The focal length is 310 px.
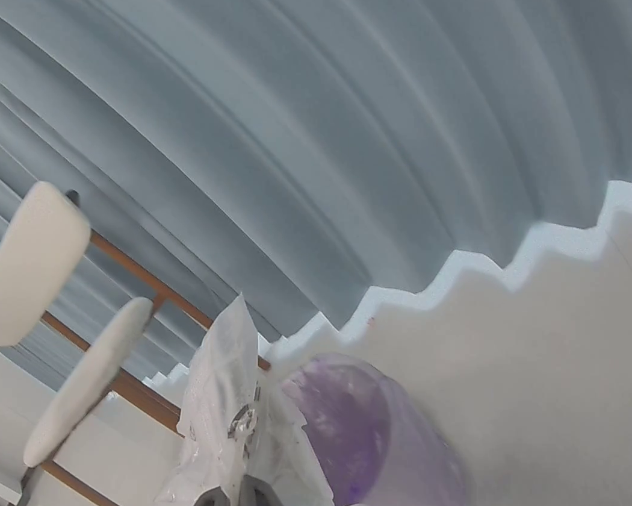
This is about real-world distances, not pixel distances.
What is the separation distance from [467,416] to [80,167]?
0.925 metres

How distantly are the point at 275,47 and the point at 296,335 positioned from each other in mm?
686

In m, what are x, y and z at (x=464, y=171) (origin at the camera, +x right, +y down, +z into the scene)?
(0.249, -0.140, 0.523)

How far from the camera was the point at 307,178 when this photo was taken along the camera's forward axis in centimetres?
65.3

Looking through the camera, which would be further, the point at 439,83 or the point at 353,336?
the point at 353,336

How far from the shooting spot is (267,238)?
0.650m

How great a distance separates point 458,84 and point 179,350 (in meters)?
1.189

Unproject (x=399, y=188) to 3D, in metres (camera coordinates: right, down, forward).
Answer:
(0.160, -0.125, 0.615)

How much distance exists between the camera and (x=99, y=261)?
2.631ft

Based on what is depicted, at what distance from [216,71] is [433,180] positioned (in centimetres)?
44.2

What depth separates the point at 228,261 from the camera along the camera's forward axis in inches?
29.46

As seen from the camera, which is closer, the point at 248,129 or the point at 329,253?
the point at 248,129

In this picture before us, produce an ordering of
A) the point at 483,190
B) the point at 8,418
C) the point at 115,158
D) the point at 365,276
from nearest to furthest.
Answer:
the point at 483,190, the point at 115,158, the point at 365,276, the point at 8,418

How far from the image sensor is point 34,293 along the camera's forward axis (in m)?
0.583

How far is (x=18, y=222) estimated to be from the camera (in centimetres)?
53.6

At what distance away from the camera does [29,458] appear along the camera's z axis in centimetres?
33.0

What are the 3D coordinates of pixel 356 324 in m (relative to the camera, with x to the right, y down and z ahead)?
(0.103, 0.171, 0.765)

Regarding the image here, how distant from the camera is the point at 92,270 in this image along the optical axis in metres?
0.875

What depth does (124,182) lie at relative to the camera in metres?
0.627

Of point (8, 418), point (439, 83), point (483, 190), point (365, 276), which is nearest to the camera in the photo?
point (439, 83)

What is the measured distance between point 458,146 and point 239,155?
1.302ft

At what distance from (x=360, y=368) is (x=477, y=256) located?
471 mm

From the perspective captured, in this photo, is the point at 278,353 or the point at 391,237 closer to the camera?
the point at 391,237
